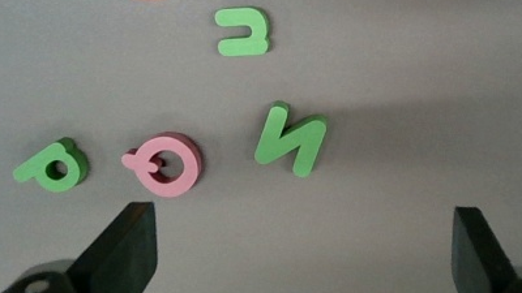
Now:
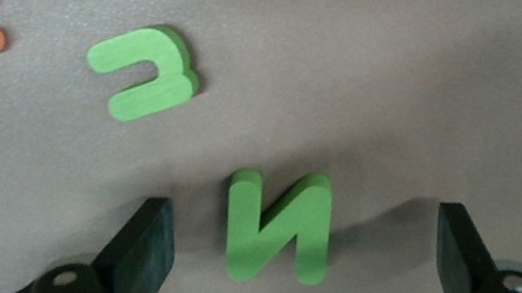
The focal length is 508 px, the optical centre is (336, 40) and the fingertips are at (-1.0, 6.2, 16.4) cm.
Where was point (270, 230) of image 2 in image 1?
[286, 138]
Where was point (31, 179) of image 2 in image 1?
[156, 73]
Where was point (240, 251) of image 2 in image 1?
[266, 146]
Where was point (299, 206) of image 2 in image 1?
[306, 130]
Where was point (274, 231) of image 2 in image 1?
[288, 140]
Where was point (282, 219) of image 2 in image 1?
[294, 134]
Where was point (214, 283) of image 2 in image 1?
[243, 161]
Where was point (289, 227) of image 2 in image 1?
[297, 140]
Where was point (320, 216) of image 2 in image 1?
[316, 139]
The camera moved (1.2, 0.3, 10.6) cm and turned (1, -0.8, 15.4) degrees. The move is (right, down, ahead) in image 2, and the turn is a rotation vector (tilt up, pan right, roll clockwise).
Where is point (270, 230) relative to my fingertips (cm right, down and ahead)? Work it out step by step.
In image 1: (286, 138)
Lens distortion: small
Without the rotation = (286, 138) rotated by (-1, 0.8, -15.4) degrees = (322, 156)
Shift in y = 156 - 230 = -74 px
Pixels from centre = 156 - 40 = 116 px
Depth = (focal length × move down - pixels from centre × move ahead) / shift = (508 × 0.3 - 116 × 10.6) / (-74) = (152.4 - 1229.6) / (-74) = -1077.2 / (-74) = 14.6 cm
Right of the camera = (x - centre x) × depth / focal length = (270 - 336) × 14.6 / 508 = -1.9 cm
Down from the camera = (y - centre y) × depth / focal length = (230 - 40) × 14.6 / 508 = 5.5 cm
From the fingertips = (right, down, depth) - fingertips = (-1.9, 5.5, 14.6) - (-1.0, 6.2, 16.4) = (-0.9, -0.7, -1.8) cm
Between the fingers? yes
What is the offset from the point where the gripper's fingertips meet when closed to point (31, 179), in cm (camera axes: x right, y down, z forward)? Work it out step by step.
In image 1: (156, 73)
Lens distortion: small
Without the rotation = (156, 73) rotated by (-1, 0.8, -15.4) degrees = (180, 127)
Shift in x = 180 - 31 = 149 px
Pixels from centre = 180 - 336 = -156 px
Depth = (focal length × move right - pixels from centre × move ahead) / shift = (508 × 1.2 - (-156) × 10.6) / 149 = (609.6 - (-1653.6)) / 149 = 2263.2 / 149 = 15.2 cm
Right of the camera = (x - centre x) × depth / focal length = (31 - 336) × 15.2 / 508 = -9.1 cm
Down from the camera = (y - centre y) × depth / focal length = (179 - 40) × 15.2 / 508 = 4.2 cm
From the fingertips = (right, down, depth) - fingertips = (-9.1, 4.2, 15.2) - (-1.0, 6.2, 16.4) = (-8.1, -2.0, -1.2) cm
Between the fingers? no
